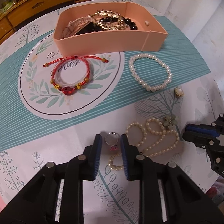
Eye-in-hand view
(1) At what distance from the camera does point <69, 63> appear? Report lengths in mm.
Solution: Approximately 148mm.
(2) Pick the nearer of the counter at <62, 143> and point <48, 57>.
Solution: The counter at <62, 143>.
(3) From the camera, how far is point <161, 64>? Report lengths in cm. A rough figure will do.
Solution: Approximately 16cm.
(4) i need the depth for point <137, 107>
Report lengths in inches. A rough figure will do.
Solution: Approximately 6in.
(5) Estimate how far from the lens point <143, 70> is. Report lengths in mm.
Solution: Approximately 155mm.
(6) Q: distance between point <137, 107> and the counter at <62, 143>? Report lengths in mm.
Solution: Approximately 111mm.
